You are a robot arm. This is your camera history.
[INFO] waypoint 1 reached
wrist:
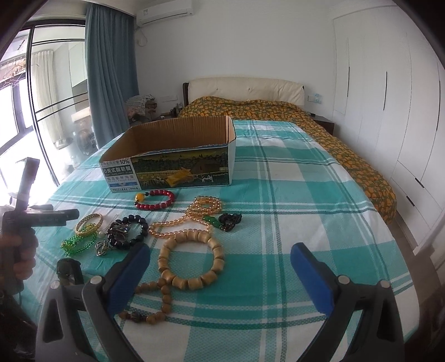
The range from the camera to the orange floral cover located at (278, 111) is one hundred ninety-three centimetres.
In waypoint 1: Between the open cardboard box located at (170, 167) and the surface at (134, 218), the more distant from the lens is the open cardboard box located at (170, 167).
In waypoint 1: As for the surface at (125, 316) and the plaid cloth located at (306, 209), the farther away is the plaid cloth located at (306, 209).
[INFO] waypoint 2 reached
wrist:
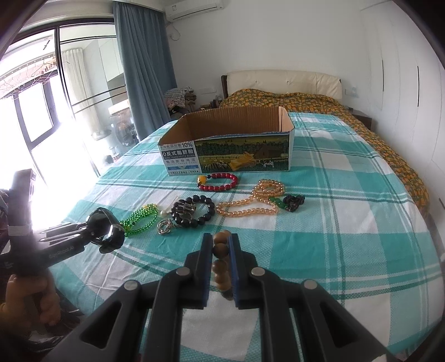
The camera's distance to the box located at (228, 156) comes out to thirty-three centimetres.
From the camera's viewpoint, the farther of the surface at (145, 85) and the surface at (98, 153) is the surface at (98, 153).
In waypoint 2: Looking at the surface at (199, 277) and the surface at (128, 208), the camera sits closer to the surface at (199, 277).
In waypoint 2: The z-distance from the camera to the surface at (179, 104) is two hundred eighteen centimetres.
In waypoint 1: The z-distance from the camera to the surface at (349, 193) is twenty-nine centimetres.
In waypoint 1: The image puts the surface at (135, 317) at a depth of fourteen centimetres.
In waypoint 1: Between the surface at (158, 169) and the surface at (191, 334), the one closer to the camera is the surface at (191, 334).
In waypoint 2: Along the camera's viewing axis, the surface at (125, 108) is two hundred fifteen centimetres out.
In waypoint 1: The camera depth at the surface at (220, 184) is thirty-three centimetres.
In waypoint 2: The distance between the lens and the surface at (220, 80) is two hundred twenty centimetres.
